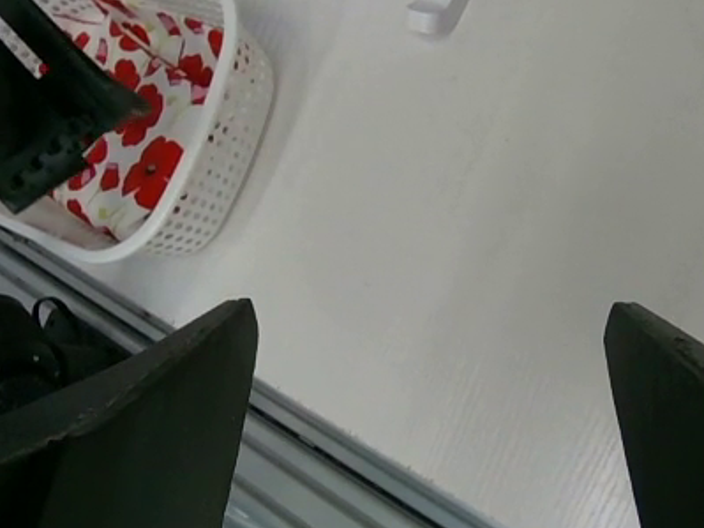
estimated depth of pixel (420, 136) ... 53 cm
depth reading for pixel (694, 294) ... 40 cm
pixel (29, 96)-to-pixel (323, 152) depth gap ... 12 cm
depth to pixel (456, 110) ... 52 cm
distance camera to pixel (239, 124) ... 57 cm
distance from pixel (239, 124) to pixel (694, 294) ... 36 cm
